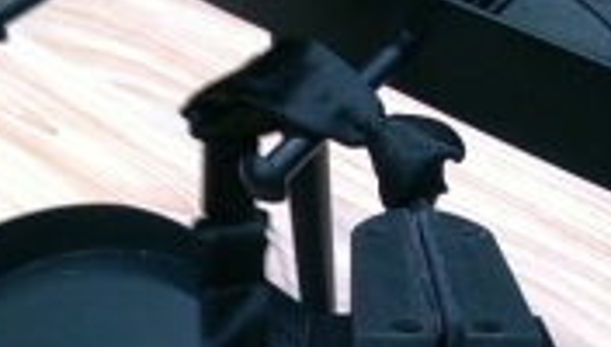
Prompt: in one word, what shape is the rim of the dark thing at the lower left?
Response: round

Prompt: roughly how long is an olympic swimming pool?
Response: an olympic swimming pool is 50 metres long.

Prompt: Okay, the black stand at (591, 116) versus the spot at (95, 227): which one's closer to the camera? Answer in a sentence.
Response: I'd say the black stand at (591, 116).

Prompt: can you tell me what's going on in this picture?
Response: a dark piece of cloth is hanging over a black bar above a light surface, with a black gripper close to one end of it.

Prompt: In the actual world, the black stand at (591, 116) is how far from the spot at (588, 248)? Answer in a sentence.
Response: It's about 23.0 cm.

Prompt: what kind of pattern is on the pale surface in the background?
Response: streaky wood grain

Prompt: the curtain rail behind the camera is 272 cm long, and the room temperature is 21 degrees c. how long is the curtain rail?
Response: the curtain rail is 272 cm long.

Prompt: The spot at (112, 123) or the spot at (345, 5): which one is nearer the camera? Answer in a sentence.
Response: That's the spot at (345, 5).

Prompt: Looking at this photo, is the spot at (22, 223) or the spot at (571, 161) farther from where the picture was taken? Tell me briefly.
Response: The spot at (22, 223).

